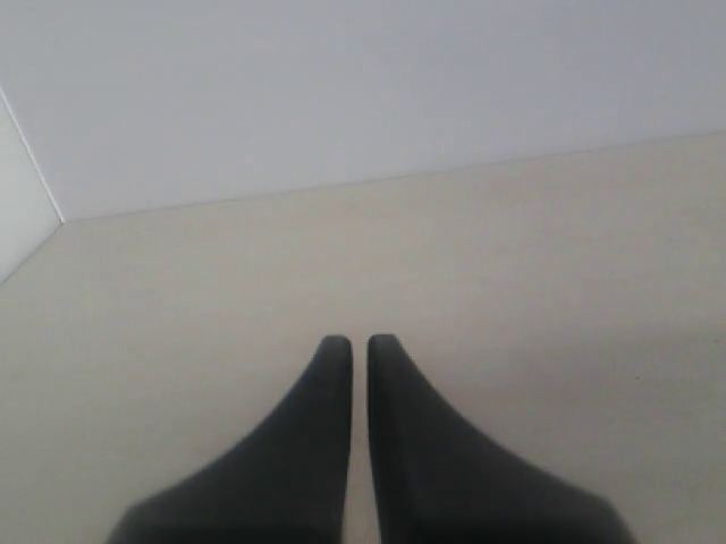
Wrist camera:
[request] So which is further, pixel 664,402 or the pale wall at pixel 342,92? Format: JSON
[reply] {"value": "pale wall at pixel 342,92"}
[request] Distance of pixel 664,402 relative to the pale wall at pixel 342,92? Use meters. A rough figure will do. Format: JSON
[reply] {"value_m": 0.46}
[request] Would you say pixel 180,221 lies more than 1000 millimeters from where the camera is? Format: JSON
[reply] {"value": false}
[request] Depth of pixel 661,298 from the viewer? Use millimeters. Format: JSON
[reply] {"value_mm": 419}
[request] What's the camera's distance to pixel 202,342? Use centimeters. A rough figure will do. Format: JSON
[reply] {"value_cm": 46}
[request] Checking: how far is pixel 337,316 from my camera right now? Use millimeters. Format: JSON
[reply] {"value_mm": 463}
